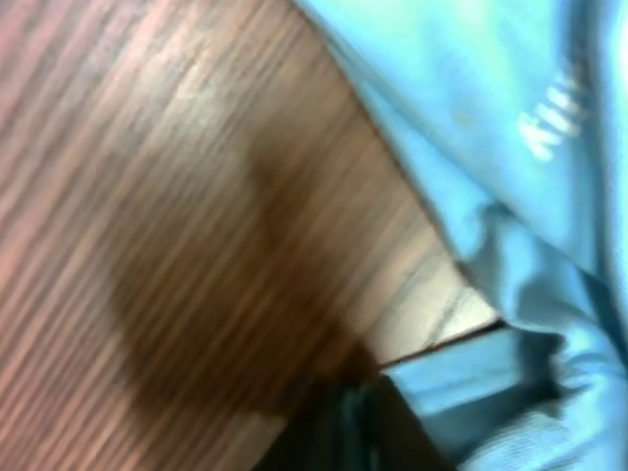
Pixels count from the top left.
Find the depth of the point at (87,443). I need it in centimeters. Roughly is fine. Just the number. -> 10
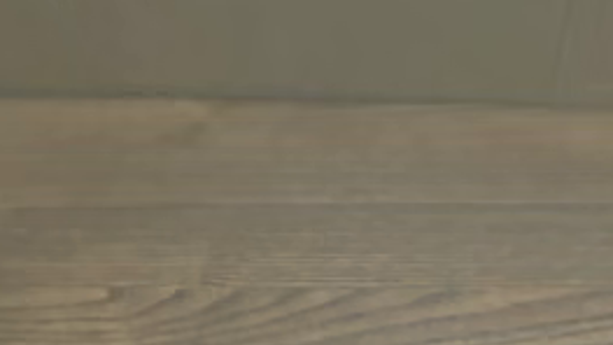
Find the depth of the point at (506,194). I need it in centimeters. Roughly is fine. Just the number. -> 50
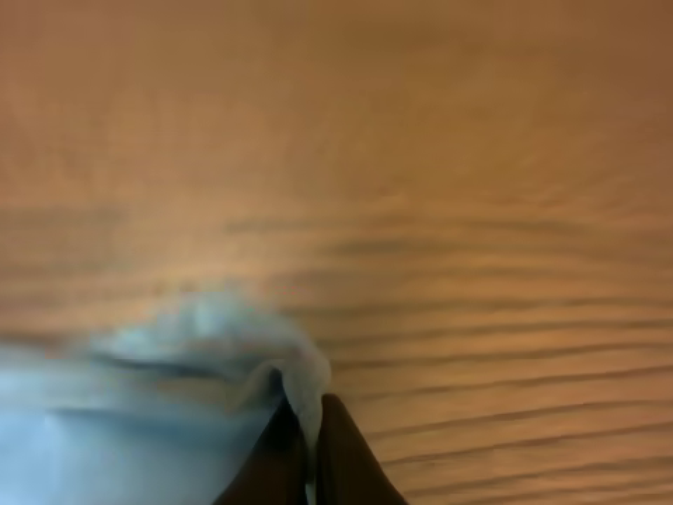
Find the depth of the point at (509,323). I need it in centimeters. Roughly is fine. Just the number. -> 18
